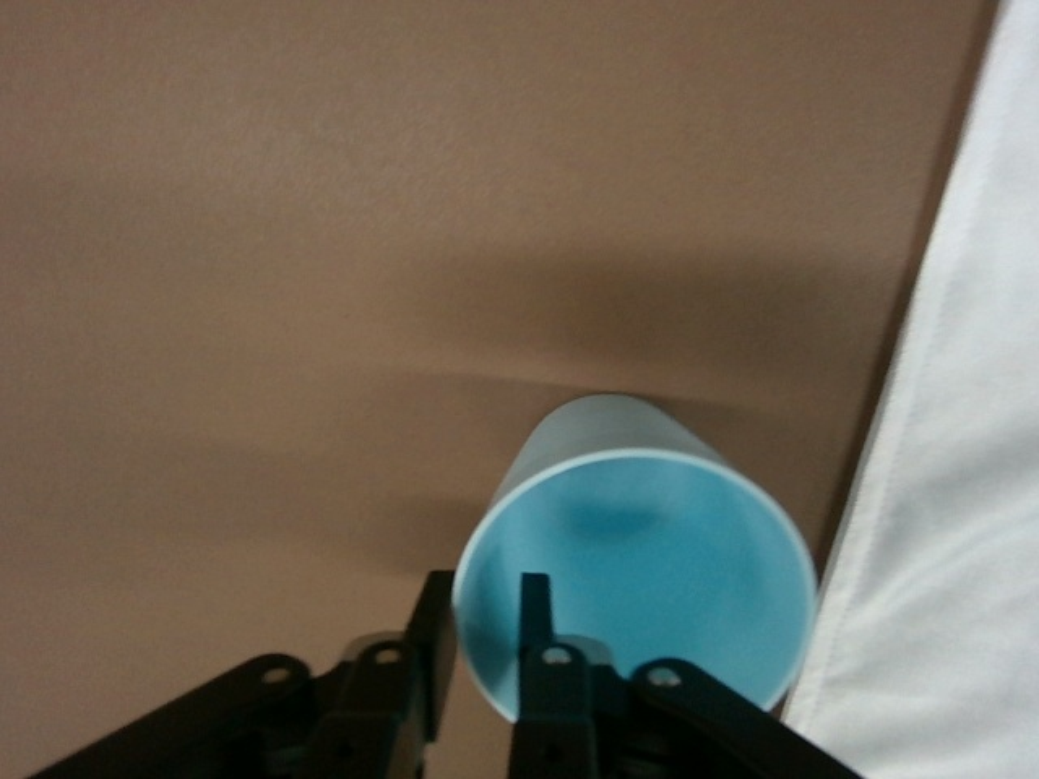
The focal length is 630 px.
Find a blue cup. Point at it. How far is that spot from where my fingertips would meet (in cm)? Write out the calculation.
Where the fingertips would meet: pixel (485, 634), depth ≈ 16.4 cm
Blue cup: pixel (669, 555), depth ≈ 19.2 cm
Forward = object depth − fingertip depth = 19.2 − 16.4 = 2.8 cm
Right of the fingertips ≈ 5.5 cm
Down from the fingertips ≈ -1.3 cm
Total distance = √(forward² + right² + down²) = √(2.8² + 5.5² + (-1.3)²) = 6.3 cm
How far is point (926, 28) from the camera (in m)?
0.175
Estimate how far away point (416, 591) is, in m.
0.225
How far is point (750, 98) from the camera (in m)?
0.181
